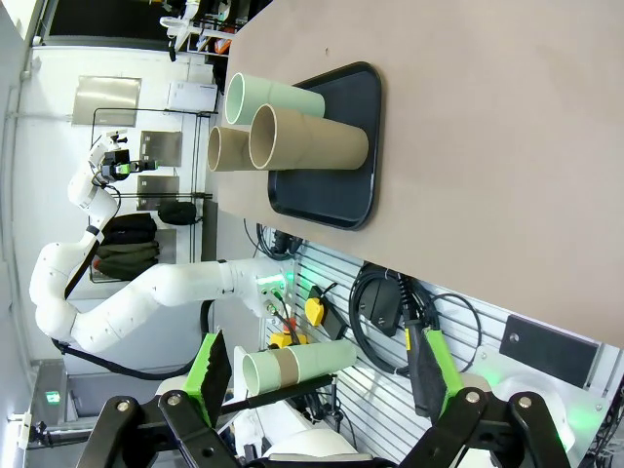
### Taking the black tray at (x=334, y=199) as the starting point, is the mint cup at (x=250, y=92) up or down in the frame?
up

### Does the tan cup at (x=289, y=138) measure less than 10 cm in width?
yep

